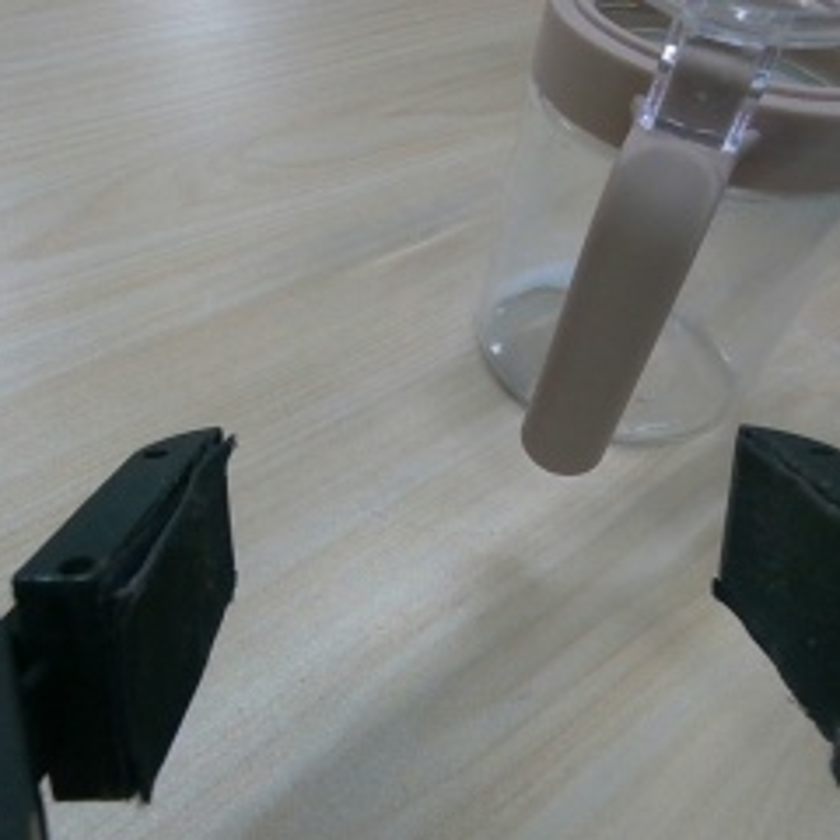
### Determine the physical width of the tan handle at (670,176).
1.8 cm.

### Need the tan handle at (670,176)'s length.
6.9 cm.

### Say how far the jug at (722,113) is from the tan handle at (670,176).
1.4 cm.

